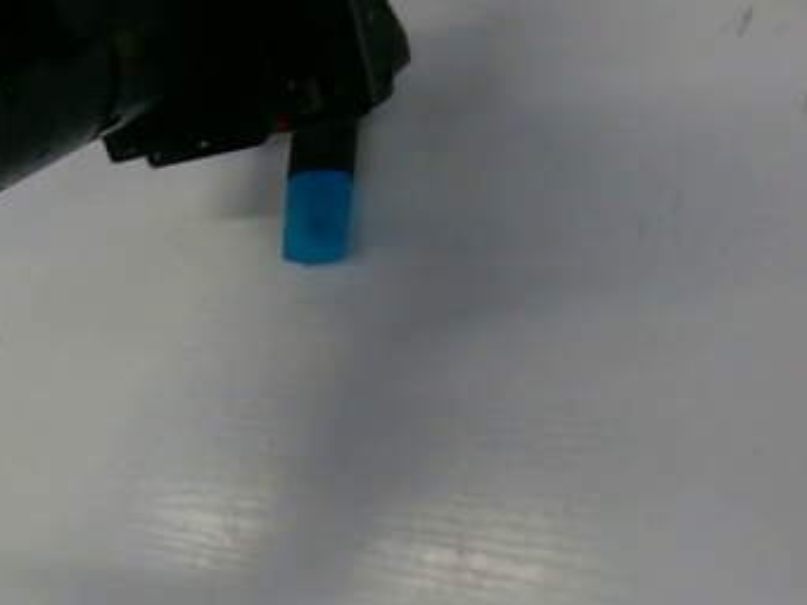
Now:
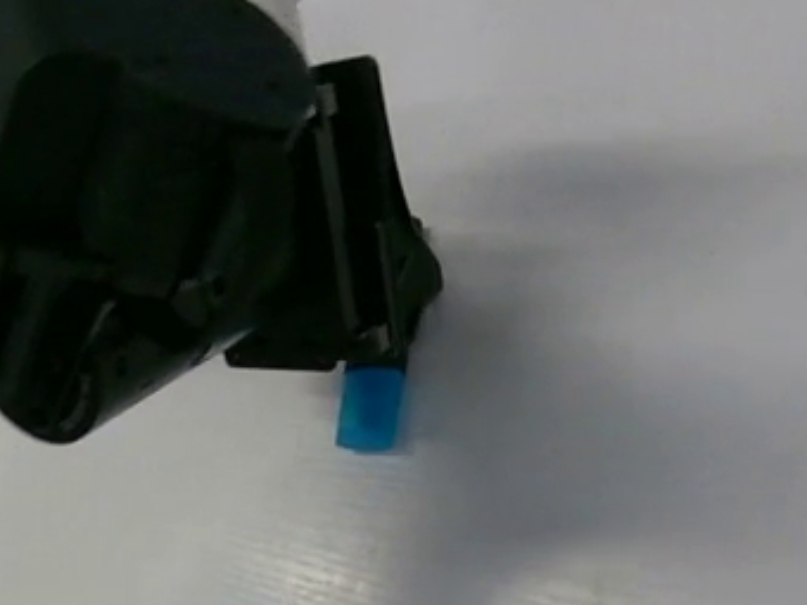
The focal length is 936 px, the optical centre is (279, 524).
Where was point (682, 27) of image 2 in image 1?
out of view
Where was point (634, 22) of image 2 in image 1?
out of view
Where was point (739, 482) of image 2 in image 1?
[587, 428]
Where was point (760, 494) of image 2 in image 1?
[608, 438]
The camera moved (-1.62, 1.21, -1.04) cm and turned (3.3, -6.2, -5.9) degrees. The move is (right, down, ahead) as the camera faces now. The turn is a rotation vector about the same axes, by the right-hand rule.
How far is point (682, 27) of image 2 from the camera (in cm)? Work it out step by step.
Match in image 1: out of view, so can't triangulate
Estimated depth ≈ 36.8 cm
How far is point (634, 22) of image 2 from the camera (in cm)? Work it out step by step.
Match in image 1: out of view, so can't triangulate
Estimated depth ≈ 37.9 cm
